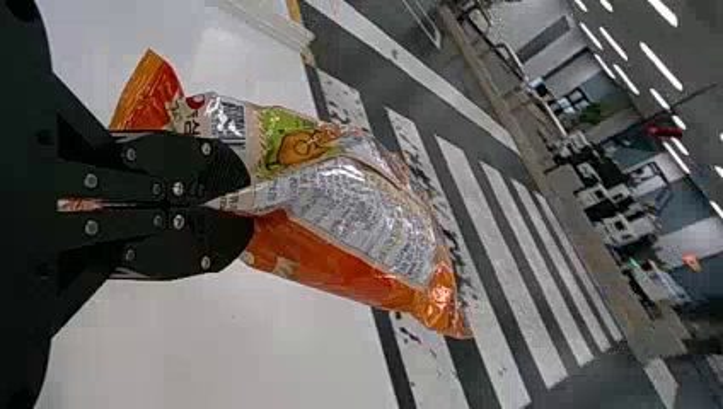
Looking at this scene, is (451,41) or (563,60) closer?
(451,41)

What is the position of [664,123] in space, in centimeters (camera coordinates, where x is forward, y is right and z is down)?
(520.8, 421.2, -112.8)

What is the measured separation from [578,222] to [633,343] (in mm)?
2175

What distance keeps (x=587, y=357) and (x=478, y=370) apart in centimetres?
218.1

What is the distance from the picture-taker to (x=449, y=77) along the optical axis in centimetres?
526.7

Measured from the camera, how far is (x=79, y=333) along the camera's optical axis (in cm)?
26.8

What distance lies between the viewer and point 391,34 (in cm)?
420.1

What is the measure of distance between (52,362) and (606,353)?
198.29 inches

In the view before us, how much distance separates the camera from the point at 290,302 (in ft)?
1.367

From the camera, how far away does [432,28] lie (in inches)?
245.32

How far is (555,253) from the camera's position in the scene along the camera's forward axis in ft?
15.255

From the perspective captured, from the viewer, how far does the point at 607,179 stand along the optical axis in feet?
28.557

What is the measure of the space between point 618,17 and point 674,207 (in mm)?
7366

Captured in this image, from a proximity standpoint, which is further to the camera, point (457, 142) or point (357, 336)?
point (457, 142)

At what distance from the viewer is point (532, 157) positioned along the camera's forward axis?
20.589 ft

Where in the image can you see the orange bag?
(357, 212)

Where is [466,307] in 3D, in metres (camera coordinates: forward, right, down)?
(2.300, 0.616, 0.653)

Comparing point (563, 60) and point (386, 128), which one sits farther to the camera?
point (563, 60)
